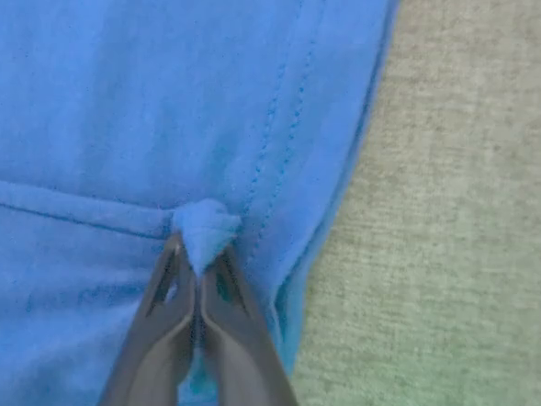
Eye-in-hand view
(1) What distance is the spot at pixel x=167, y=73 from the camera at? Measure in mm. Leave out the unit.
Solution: 96
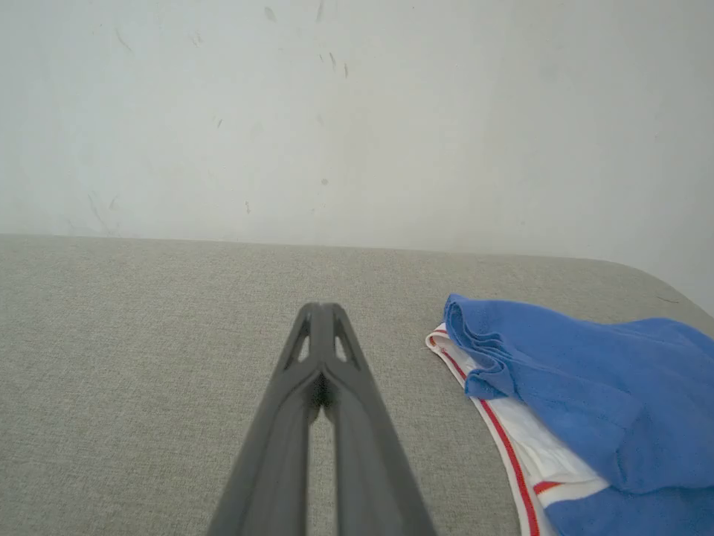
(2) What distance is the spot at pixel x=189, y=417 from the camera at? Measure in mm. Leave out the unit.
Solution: 225
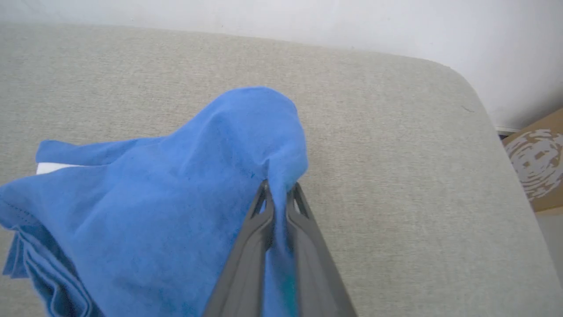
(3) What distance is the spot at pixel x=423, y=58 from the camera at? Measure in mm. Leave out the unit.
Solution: 476
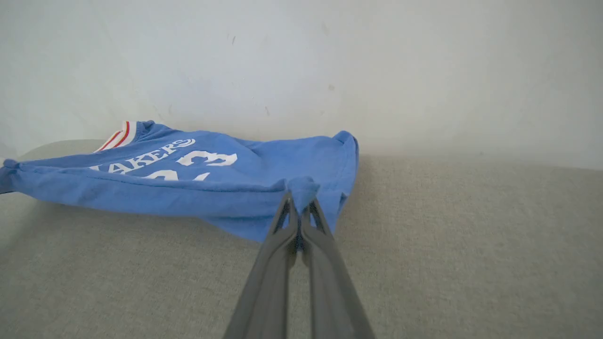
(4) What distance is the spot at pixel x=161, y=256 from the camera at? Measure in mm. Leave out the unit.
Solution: 233
